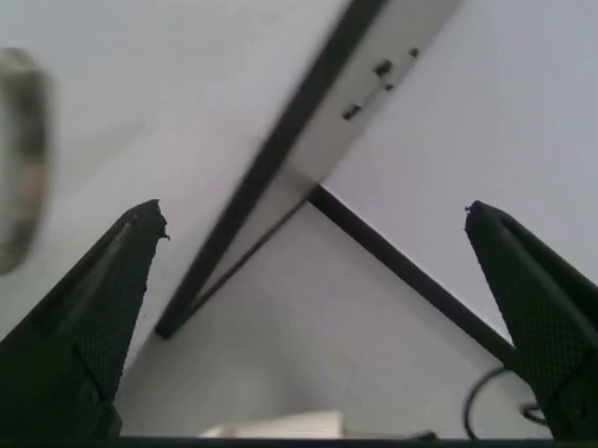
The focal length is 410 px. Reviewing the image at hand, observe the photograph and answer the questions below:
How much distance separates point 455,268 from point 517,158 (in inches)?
12.59

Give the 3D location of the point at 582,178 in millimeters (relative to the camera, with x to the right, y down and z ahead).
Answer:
(659, -106, 958)

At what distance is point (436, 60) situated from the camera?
969 mm

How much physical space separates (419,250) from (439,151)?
0.870 feet

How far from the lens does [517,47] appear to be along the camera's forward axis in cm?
90.4

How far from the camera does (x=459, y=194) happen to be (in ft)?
3.517

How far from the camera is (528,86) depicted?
0.925 metres

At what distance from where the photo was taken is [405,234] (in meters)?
1.106

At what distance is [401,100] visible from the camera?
3.361 ft

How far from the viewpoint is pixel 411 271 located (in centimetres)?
111.1

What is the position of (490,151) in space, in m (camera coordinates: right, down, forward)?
(0.466, -0.178, 1.004)

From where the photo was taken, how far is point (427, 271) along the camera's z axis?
1.103 meters

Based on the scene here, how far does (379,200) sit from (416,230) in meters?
0.135

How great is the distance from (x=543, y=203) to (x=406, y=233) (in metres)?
0.332

